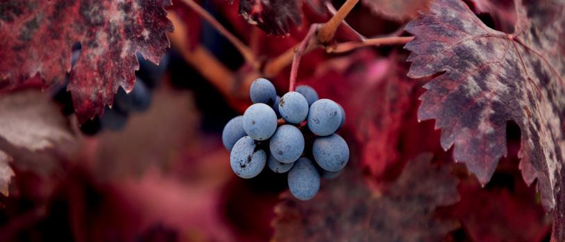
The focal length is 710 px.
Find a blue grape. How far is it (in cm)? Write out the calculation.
Position in the image: (303, 179)
Opposite edges: (302, 157), (304, 200)
Apparent span = √((304 - 302)² + (200 - 157)²) = 43 px
Physical span ≈ 1.5 cm
Distance from the camera = focal length × physical span / apparent span = 710 × 1.5 / 43 = 24.8 cm
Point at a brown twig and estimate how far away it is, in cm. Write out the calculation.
Position in the image: (368, 43)
Opposite edges: (325, 49), (413, 37)
Apparent span = √((413 - 325)² + (49 - 37)²) = 89 px
Physical span ≈ 3.5 cm
Distance from the camera = focal length × physical span / apparent span = 710 × 3.5 / 89 = 27.9 cm
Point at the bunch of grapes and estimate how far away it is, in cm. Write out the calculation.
Position in the image: (287, 138)
Opposite edges: (228, 123), (348, 152)
Apparent span = √((348 - 228)² + (152 - 123)²) = 123 px
Physical span ≈ 4.4 cm
Distance from the camera = focal length × physical span / apparent span = 710 × 4.4 / 123 = 25.4 cm
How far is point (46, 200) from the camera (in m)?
0.360
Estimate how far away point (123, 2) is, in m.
0.268
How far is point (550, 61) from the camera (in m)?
0.291
